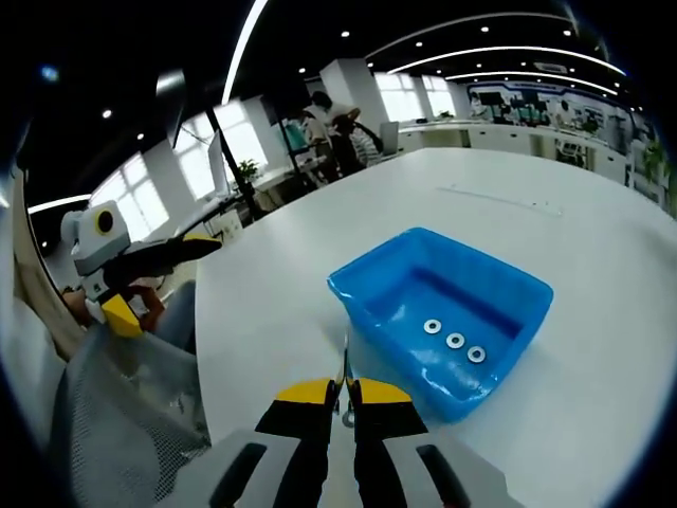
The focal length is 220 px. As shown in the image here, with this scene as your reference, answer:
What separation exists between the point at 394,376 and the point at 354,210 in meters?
0.40

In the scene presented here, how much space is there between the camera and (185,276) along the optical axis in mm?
2790

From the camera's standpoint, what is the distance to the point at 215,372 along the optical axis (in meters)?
0.22

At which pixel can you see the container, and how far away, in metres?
[370, 291], 0.235 metres

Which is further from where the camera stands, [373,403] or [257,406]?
[257,406]

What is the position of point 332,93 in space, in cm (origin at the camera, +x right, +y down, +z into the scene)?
(-15.1, -323.1, 308.8)

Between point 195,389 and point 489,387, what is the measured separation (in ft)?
1.02

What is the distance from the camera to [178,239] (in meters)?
0.20

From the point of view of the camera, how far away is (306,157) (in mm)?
2063

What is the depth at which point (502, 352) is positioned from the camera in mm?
140

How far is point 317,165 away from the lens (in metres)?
2.08

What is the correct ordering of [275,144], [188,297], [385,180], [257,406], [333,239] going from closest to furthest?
1. [257,406]
2. [333,239]
3. [385,180]
4. [188,297]
5. [275,144]

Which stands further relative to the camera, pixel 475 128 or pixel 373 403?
pixel 475 128

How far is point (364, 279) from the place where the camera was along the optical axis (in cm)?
22.8

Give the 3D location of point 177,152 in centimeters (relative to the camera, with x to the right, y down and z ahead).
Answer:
(-290.5, -211.9, 274.0)

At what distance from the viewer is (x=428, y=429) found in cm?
12.1

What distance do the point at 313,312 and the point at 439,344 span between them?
14.7cm

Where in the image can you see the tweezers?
(345,365)

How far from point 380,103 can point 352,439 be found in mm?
4499
